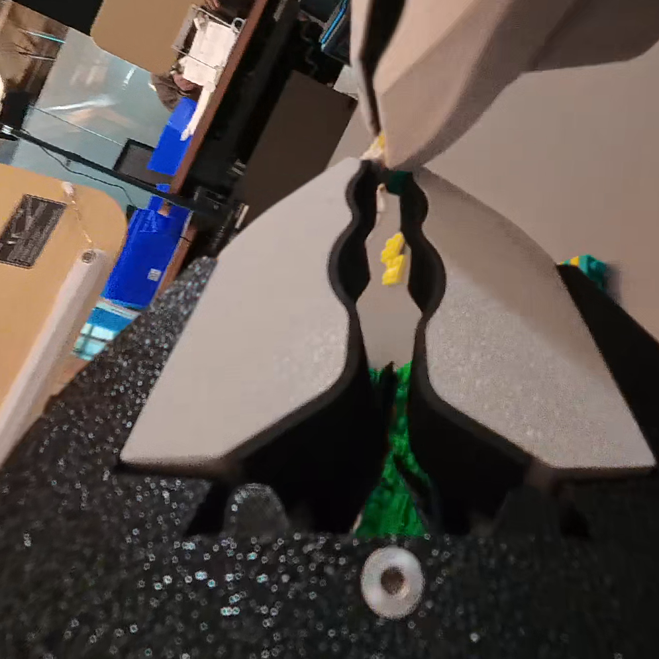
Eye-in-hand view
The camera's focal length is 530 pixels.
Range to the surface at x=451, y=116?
3.7 inches
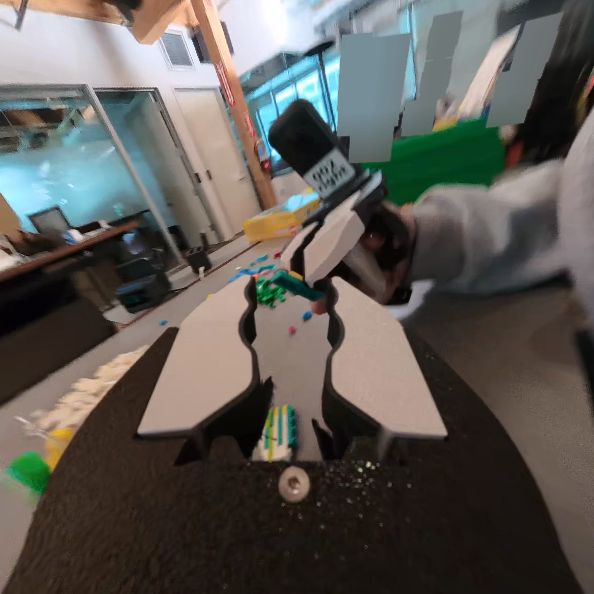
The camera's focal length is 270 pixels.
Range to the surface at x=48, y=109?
118.5 inches
